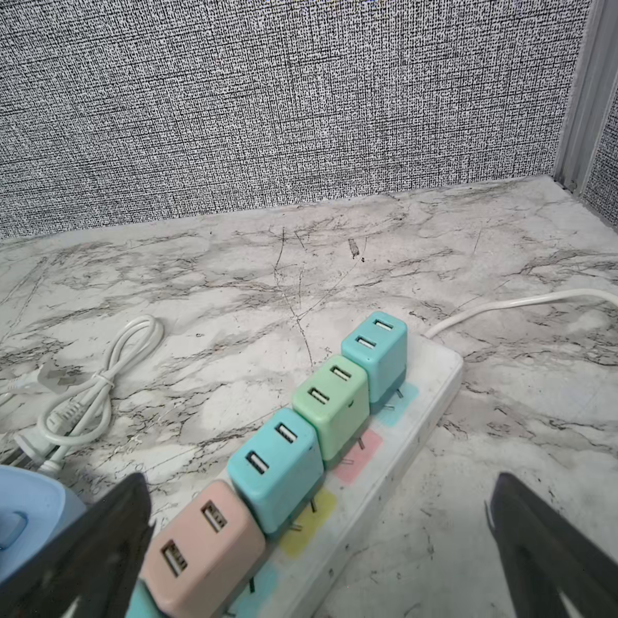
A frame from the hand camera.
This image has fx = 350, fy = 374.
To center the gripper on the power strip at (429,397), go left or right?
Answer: right
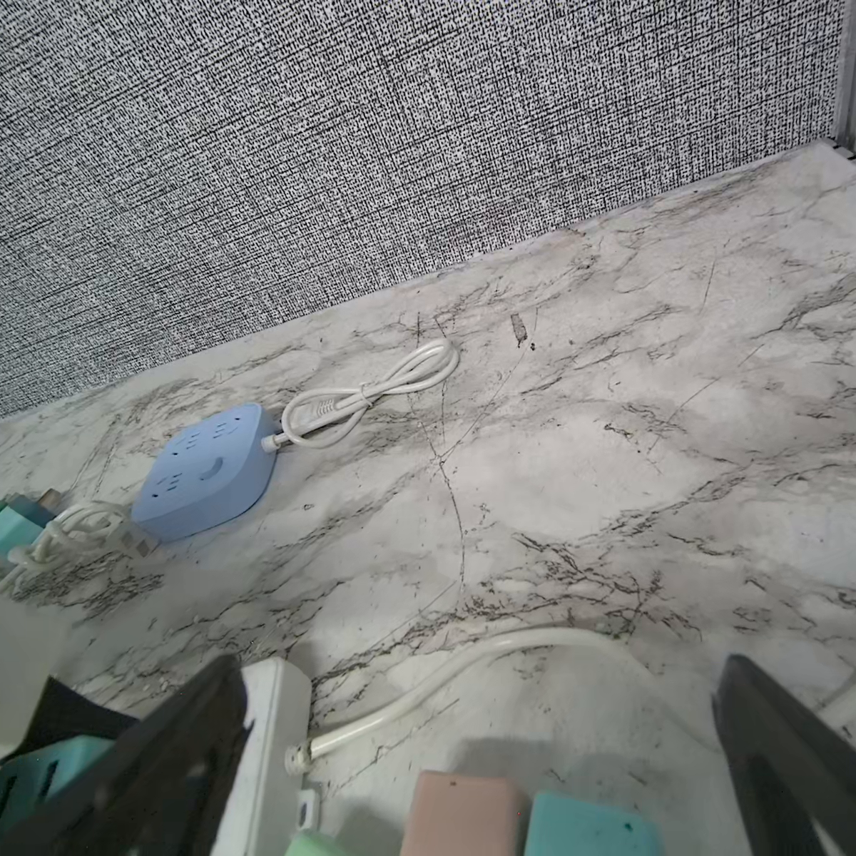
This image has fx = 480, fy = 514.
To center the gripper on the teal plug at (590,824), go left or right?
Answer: right
